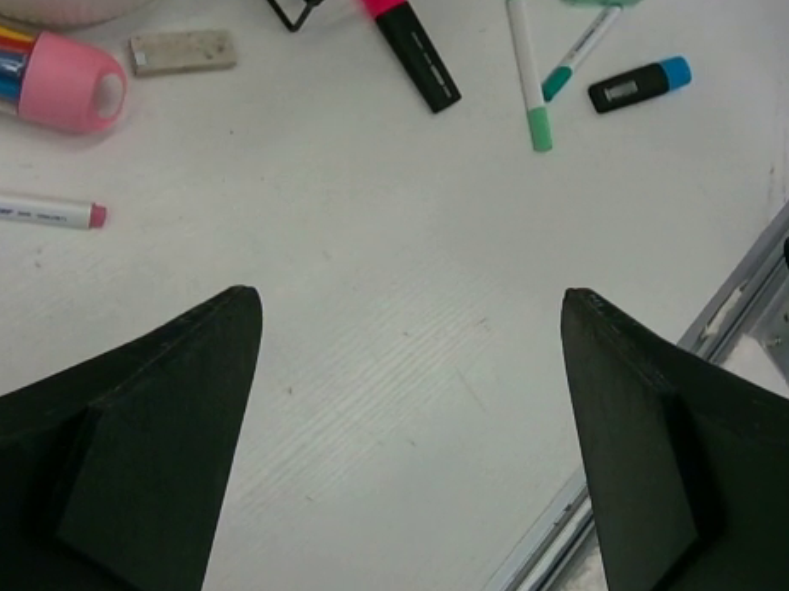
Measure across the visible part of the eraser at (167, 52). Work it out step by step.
True size ≈ 5.5 cm
Edges: (130, 56), (233, 47)
Size in pixels = √((233 - 130)² + (56 - 47)²) = 103 px
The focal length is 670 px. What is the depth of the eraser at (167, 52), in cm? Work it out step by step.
Distance = focal length · true size / size in pixels = 670 · 5.5 / 103 = 35.8 cm
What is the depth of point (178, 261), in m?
0.35
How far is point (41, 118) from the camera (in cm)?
30.8
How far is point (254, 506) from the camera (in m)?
0.34
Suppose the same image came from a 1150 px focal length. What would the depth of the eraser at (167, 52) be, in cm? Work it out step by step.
Distance = focal length · true size / size in pixels = 1150 · 5.5 / 103 = 61.4 cm
